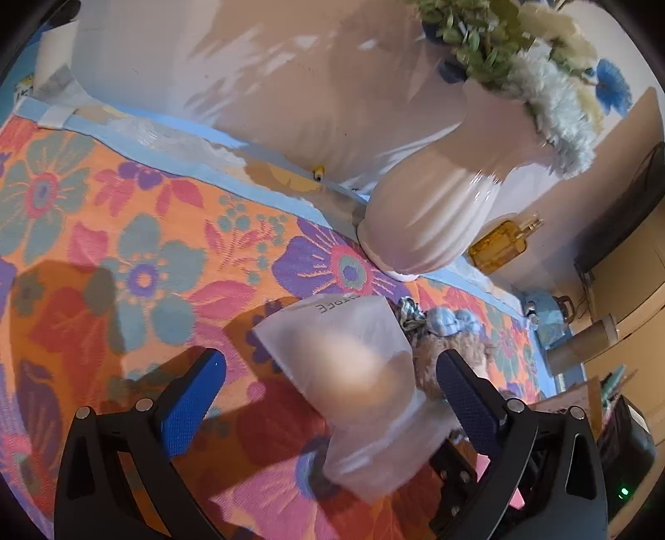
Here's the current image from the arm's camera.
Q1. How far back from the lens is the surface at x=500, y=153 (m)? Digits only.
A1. 0.132

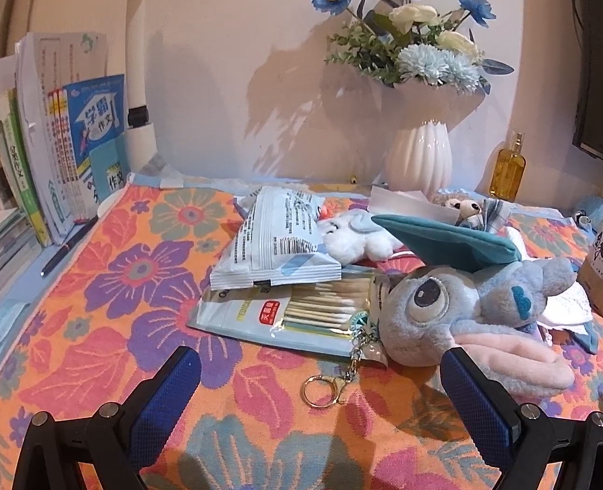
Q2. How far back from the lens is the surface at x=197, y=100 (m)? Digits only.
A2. 0.399

